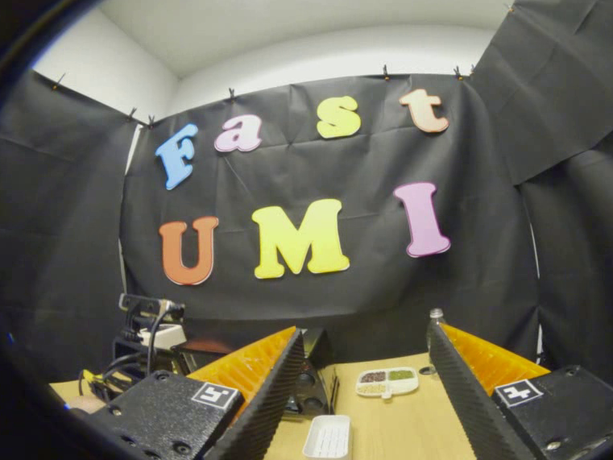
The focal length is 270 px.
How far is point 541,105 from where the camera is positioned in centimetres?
49.1

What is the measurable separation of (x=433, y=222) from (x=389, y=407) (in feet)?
2.33

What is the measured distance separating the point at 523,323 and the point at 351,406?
765 millimetres

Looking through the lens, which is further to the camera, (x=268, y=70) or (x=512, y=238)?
(x=268, y=70)

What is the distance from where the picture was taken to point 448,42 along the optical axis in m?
1.28

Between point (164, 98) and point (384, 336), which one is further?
point (164, 98)

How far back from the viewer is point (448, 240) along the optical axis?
838 mm

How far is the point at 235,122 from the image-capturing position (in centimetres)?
112.8

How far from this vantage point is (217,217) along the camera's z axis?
103.7 cm

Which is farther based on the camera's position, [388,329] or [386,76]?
[386,76]

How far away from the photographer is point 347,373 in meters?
0.68

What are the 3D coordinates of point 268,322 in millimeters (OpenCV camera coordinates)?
(-152, 383, 898)

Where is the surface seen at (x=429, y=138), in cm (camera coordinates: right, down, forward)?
(50.0, -44.4, 93.3)

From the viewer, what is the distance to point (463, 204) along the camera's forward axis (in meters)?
0.85

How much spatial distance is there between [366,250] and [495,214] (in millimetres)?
535

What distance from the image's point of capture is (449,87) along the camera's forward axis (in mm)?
953

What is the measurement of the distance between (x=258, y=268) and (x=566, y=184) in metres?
1.13

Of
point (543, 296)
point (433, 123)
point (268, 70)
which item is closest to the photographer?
point (543, 296)

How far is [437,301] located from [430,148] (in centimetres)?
69.1

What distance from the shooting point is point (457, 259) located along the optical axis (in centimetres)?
82.1

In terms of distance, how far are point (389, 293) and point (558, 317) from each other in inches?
26.44

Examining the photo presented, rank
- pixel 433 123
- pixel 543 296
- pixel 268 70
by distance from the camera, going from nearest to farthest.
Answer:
1. pixel 543 296
2. pixel 433 123
3. pixel 268 70

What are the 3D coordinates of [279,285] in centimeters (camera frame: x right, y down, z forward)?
(-10.5, 22.9, 93.1)
